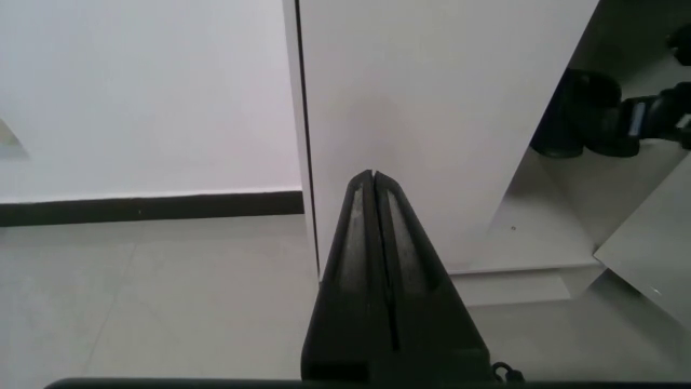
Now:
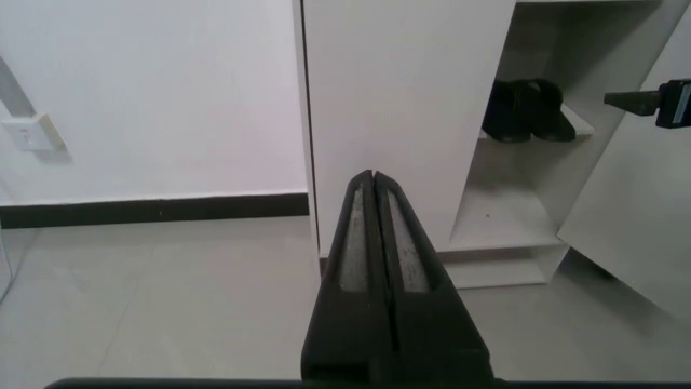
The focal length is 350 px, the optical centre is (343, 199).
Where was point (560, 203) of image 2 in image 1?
[603, 221]
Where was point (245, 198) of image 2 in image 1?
[234, 197]
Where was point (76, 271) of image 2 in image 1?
[44, 281]
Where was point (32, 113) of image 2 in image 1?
out of view
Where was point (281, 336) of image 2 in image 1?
[273, 363]
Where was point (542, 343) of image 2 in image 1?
[567, 374]
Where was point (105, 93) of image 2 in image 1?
[56, 78]
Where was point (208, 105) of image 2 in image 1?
[185, 93]
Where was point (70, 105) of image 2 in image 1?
[15, 92]
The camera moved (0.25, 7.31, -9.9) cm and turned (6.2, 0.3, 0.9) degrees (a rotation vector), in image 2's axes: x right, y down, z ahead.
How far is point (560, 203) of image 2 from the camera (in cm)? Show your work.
Match in image 1: (603, 221)
Lens distortion: small
Without the rotation = (603, 221) rotated by (-6.2, -0.3, -0.9) degrees = (604, 255)
Disparity in y = 255 − 203 = 52 px
Pixels from centre = 255 − 199 = 56 px
Depth = (focal length × move down − pixels from centre × move ahead) / disparity = (350 × 7.31 − 56 × (-9.9)) / 52 = (2558.5 − (-554.4)) / 52 = 3112.9 / 52 = 59.9 cm
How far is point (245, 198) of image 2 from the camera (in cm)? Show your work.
Match in image 1: (234, 197)
Lens distortion: small
Without the rotation = (234, 197) rotated by (-6.2, -0.3, -0.9) degrees = (232, 237)
Disparity in y = 237 − 198 = 39 px
Pixels from centre = 237 − 199 = 38 px
Depth = (focal length × move down − pixels from centre × move ahead) / disparity = (350 × 7.31 − 38 × (-9.9)) / 39 = (2558.5 − (-376.2)) / 39 = 2934.7 / 39 = 75.2 cm
